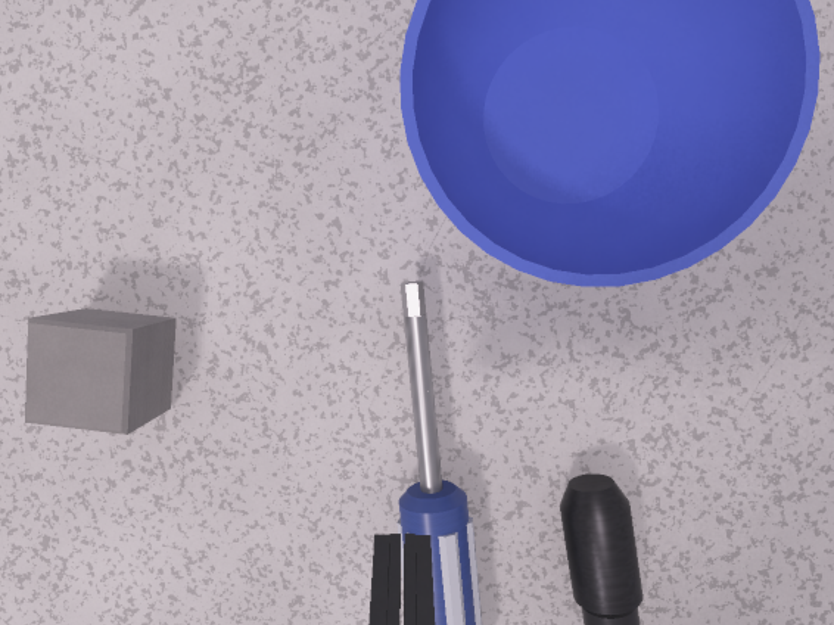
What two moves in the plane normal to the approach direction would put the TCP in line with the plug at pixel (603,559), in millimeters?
right 58 millimeters; down 34 millimeters
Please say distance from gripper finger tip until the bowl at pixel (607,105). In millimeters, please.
135 millimeters
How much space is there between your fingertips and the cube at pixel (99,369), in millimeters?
97 millimeters
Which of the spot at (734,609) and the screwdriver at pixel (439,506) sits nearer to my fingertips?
the screwdriver at pixel (439,506)
